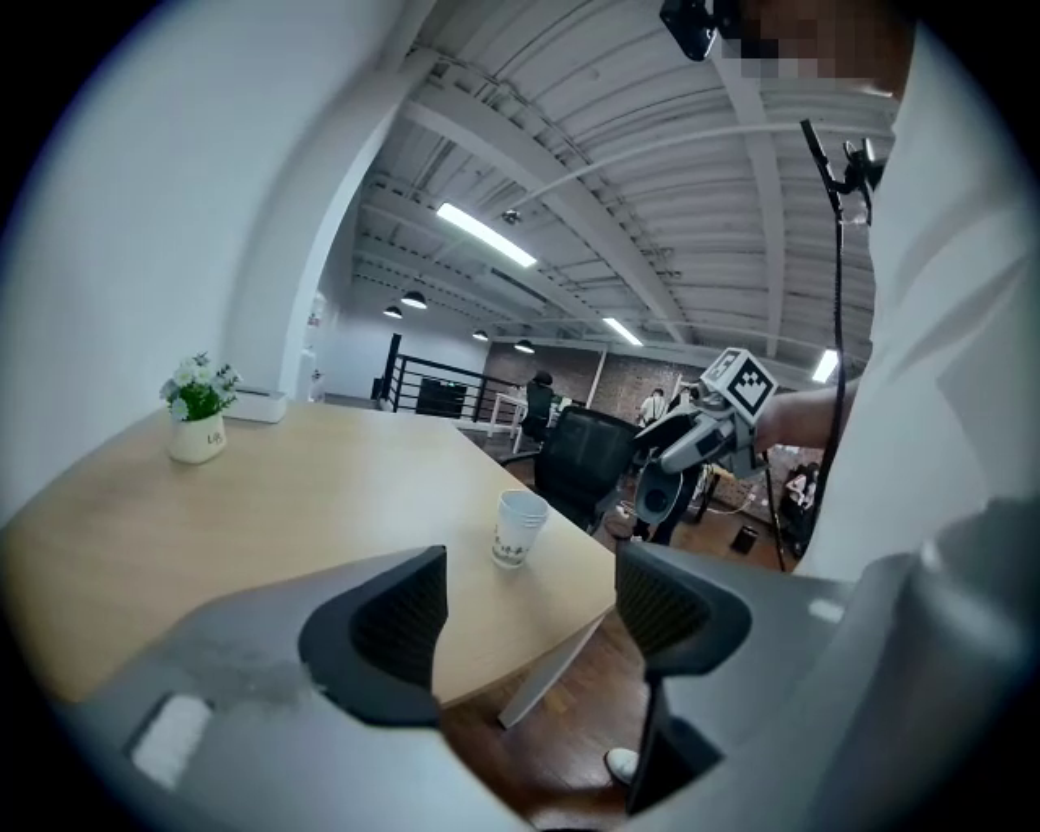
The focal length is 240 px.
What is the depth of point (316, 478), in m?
0.389
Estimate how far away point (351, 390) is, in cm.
460.8
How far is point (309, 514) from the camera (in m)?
0.299
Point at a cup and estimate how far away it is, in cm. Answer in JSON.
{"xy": [517, 532], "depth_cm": 31.9}
